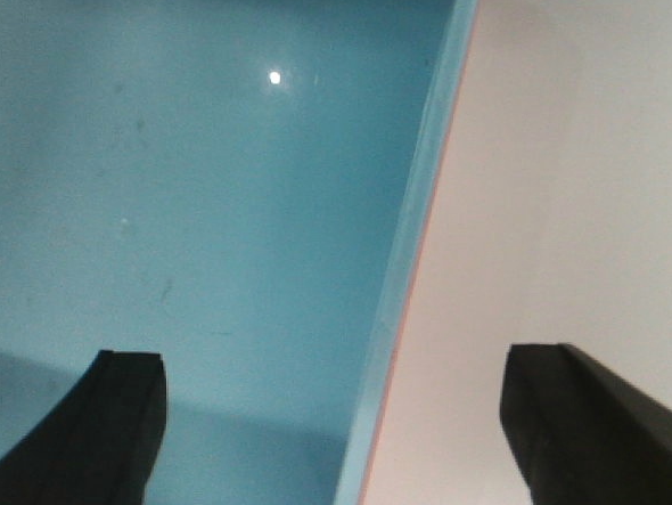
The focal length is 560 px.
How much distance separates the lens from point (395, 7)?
0.747 ft

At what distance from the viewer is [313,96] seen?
23.3 cm

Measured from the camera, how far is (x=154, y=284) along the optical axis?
24.1 centimetres

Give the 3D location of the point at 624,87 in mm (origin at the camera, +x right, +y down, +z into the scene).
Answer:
(109, -62, 211)

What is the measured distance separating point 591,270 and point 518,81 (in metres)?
0.08

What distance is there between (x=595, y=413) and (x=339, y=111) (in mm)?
168

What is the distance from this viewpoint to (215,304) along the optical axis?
234 millimetres

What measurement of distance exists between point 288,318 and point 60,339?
0.10 metres

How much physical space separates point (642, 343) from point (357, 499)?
4.63 inches

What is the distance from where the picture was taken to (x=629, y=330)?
8.26 inches

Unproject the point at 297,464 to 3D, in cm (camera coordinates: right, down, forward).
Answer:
(-1.5, 8.1, 22.0)

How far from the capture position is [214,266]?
23.6cm

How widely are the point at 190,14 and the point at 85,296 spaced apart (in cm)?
13.2

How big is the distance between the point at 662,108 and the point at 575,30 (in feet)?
0.14

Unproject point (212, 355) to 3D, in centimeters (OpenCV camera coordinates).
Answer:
(-5.0, 4.2, 23.2)

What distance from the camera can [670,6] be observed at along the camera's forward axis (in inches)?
8.16

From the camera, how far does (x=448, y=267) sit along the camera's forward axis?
8.81 inches

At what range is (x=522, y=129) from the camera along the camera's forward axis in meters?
0.22
